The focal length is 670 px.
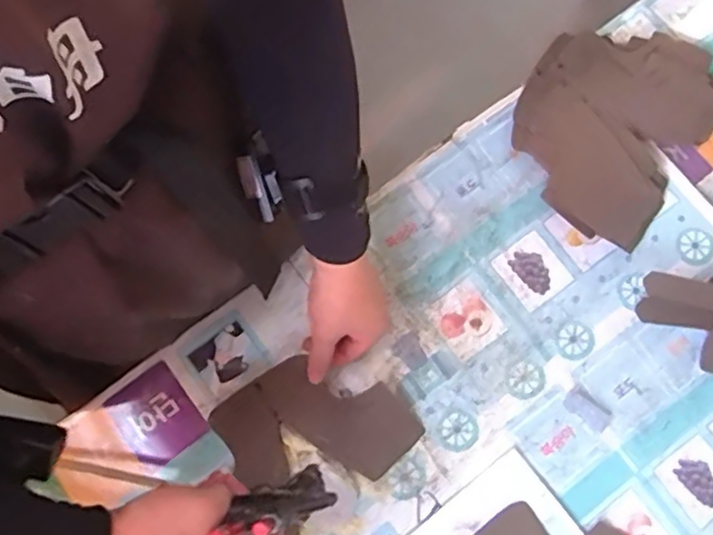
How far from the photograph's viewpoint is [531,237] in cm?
67.8

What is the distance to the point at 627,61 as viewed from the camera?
69.9 cm

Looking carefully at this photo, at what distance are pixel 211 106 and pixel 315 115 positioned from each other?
0.251ft

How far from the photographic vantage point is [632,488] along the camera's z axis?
2.055 feet

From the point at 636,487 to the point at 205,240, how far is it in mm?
468

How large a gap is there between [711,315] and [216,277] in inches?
18.14

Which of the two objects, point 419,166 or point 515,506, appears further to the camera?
point 419,166

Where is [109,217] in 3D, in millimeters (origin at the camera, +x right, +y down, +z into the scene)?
(-141, -29, 399)

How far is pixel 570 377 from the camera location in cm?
64.8

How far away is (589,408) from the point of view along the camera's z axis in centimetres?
64.2

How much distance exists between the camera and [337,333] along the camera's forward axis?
1.875 feet

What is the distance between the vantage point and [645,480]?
2.055ft

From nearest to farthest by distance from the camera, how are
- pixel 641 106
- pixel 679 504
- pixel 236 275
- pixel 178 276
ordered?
pixel 178 276 → pixel 236 275 → pixel 679 504 → pixel 641 106

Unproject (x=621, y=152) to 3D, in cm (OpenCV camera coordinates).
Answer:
(27.2, -11.8, 66.2)

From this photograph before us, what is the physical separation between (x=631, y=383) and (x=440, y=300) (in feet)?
0.685

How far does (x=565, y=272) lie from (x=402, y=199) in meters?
0.186

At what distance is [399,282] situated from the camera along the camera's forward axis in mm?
671

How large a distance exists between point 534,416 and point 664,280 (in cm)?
18.2

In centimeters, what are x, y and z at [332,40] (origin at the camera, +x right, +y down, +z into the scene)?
(-1.5, -14.8, 43.9)

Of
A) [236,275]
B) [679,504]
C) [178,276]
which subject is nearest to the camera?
[178,276]

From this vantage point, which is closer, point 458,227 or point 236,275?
point 236,275

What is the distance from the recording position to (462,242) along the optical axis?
2.254 ft
